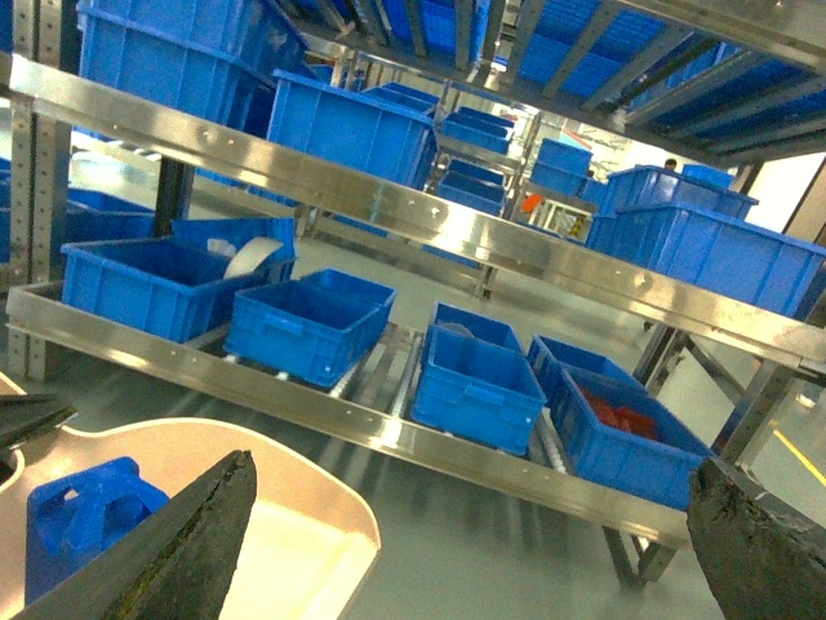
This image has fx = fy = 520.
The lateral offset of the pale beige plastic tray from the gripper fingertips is 0.081 m left.
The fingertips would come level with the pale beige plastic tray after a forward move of 0.129 m.
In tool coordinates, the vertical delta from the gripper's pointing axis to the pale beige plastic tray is 0.213 m down.
